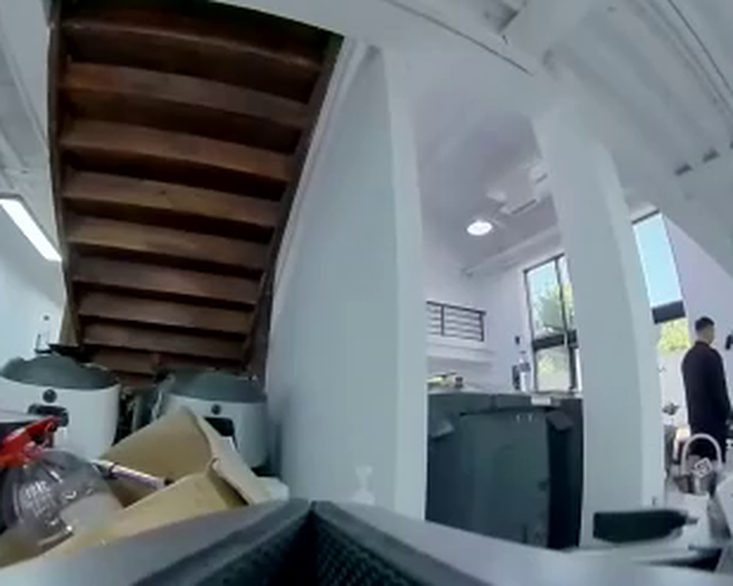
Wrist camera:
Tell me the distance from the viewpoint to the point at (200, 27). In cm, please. Around 122.9cm.
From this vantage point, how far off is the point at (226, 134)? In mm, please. The depth is 1589mm.
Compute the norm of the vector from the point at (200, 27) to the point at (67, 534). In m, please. 1.795m or so.
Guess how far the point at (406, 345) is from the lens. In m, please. I'd say 0.936m.
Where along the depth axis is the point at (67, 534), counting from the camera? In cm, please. Approximately 48.4cm.
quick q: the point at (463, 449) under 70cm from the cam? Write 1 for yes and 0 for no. 0
